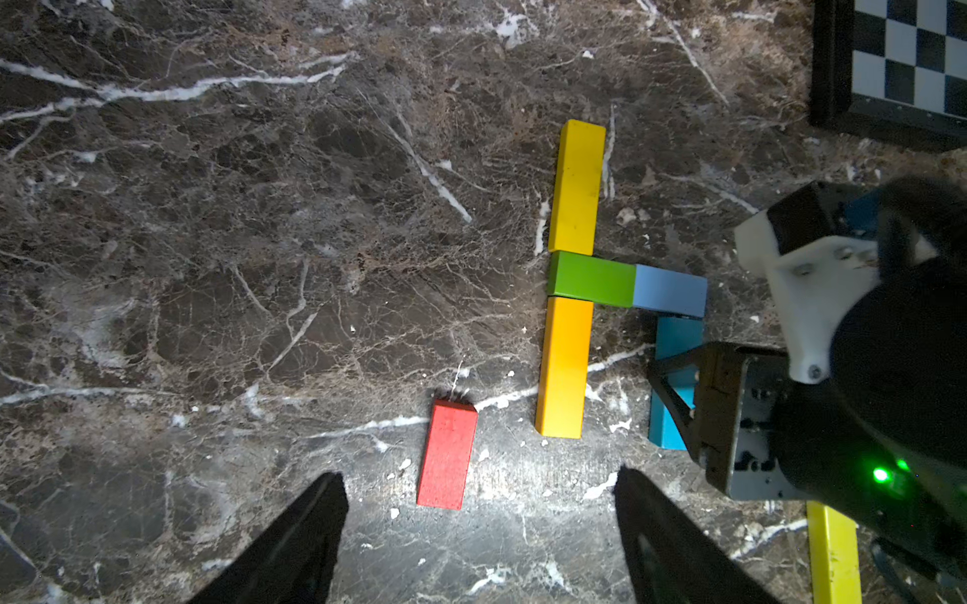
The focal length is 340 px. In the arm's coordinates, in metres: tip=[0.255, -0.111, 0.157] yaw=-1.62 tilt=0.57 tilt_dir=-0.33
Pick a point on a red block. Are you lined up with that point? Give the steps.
Red block: pixel (446, 459)
Spot straight below the gripper: (439, 386)
Offset right in the picture ≈ 0.004 m
Offset up in the picture ≈ -0.042 m
Picture right, in the arm's axes = (cos(yaw), sin(yaw)) = (cos(-1.62), sin(-1.62)) = (-0.049, -0.999)
Picture up, in the arm's axes = (-sin(yaw), cos(yaw)) = (0.999, -0.049)
Move = offset right × picture right + offset up × picture up = 0.004 × (-0.049, -0.999) + (-0.042) × (0.999, -0.049) = (-0.042, -0.002) m
Goal = tip + move = (0.255, -0.111) + (-0.042, -0.002) = (0.213, -0.113) m
Distance to move = √((-0.042)² + (-0.002)²) = 0.042 m
Lined up (within 0.02 m)? 0.042 ≥ 0.02, so no
